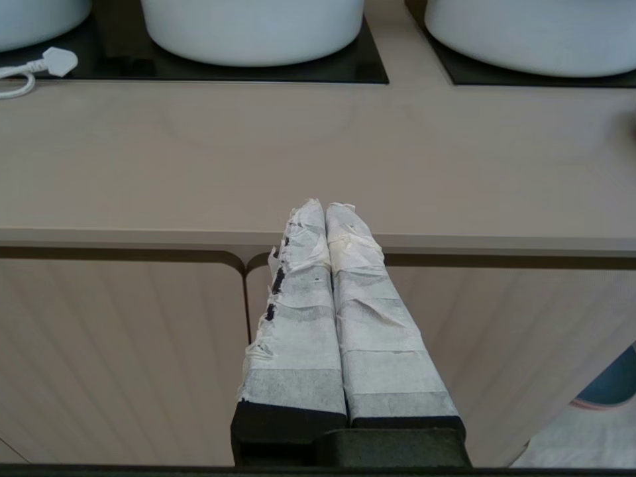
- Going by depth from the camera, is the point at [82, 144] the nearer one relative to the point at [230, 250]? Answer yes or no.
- No
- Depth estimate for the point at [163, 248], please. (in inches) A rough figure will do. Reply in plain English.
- The point at [163, 248] sits 14 inches from the camera.
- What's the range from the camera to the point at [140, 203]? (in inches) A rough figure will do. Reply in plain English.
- The estimated depth of the point at [140, 203] from the camera is 14 inches.
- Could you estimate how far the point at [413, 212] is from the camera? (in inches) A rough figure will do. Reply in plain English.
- The range from the camera to the point at [413, 212] is 15 inches.
